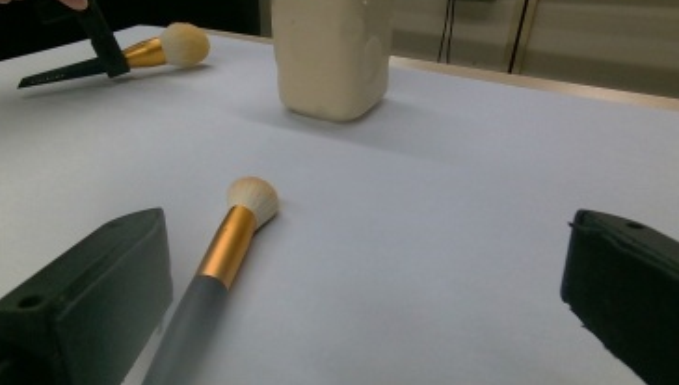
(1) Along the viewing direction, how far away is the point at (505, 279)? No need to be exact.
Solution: 0.20 metres.
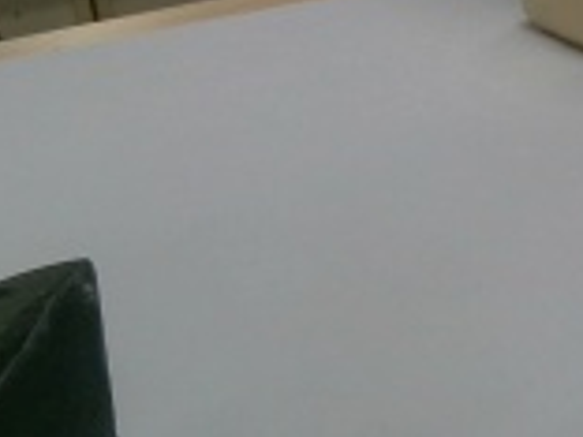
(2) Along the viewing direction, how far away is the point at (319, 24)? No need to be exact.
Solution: 0.45 metres.
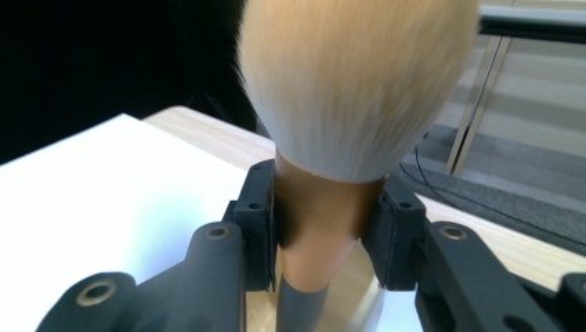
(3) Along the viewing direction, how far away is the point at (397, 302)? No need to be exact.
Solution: 0.23 metres.
